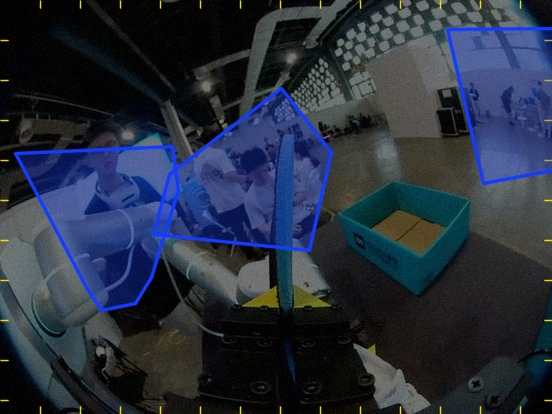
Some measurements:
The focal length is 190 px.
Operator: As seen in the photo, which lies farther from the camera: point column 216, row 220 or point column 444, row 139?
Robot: point column 444, row 139
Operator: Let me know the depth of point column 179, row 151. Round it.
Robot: about 20 ft
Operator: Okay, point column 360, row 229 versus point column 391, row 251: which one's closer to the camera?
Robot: point column 391, row 251
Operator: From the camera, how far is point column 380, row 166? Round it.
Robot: about 12 ft
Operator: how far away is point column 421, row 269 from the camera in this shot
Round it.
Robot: about 1 ft
